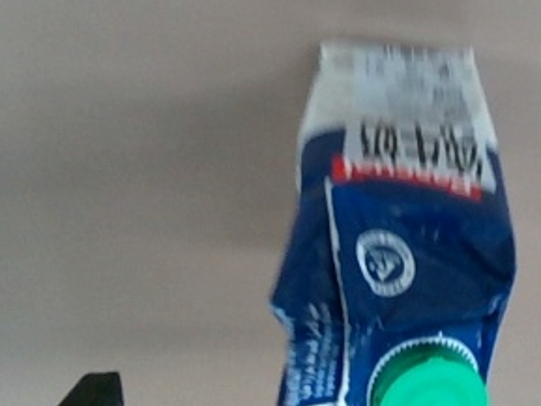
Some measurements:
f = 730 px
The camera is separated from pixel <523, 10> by 32.0 cm.
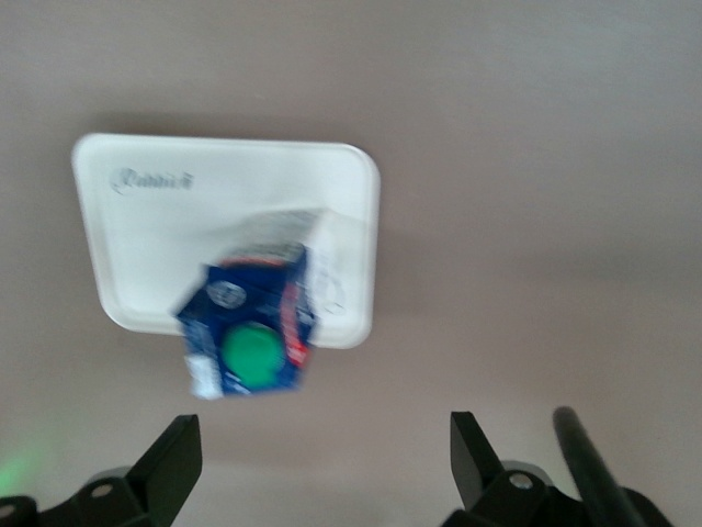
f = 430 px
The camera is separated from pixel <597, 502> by 9.5 cm.
